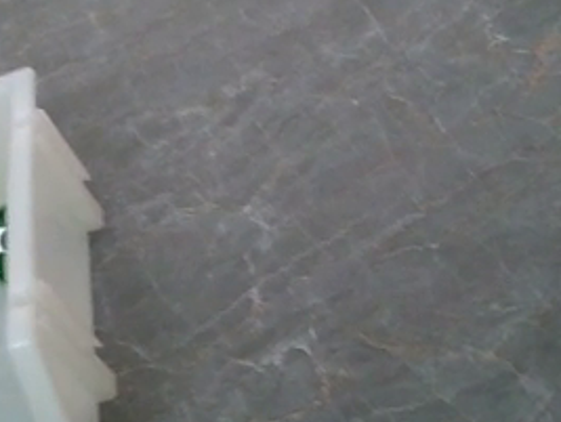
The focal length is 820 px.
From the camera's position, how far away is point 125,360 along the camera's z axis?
1.136 feet

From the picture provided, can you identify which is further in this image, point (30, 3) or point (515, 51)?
point (30, 3)

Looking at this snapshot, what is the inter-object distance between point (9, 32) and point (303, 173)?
0.825 feet

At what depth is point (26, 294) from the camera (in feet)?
0.913

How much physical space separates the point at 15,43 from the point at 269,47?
0.584ft

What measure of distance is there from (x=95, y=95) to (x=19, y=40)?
9.2cm

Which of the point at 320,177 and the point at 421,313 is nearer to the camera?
the point at 421,313

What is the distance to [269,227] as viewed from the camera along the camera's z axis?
0.366 m

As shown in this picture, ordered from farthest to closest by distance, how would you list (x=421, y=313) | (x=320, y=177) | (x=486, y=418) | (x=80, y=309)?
1. (x=320, y=177)
2. (x=80, y=309)
3. (x=421, y=313)
4. (x=486, y=418)

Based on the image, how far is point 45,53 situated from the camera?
49.0 cm

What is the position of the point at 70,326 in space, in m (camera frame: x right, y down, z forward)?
(-0.078, 0.043, 0.302)

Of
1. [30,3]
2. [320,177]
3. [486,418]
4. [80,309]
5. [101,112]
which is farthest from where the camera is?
[30,3]

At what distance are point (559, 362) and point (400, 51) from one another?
0.175 meters

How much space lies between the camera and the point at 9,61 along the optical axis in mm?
496

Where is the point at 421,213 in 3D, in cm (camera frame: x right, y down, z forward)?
(5.8, 0.0, 34.9)

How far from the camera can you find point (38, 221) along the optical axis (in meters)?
0.310

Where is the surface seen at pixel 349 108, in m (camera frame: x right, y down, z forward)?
(0.033, -0.050, 0.395)

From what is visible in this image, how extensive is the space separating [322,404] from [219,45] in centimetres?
21.7

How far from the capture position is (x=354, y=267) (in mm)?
343

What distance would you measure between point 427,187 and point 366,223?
30 millimetres

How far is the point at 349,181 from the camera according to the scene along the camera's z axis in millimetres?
369

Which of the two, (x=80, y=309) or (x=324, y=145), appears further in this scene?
(x=324, y=145)

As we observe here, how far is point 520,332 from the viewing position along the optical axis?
0.308 m
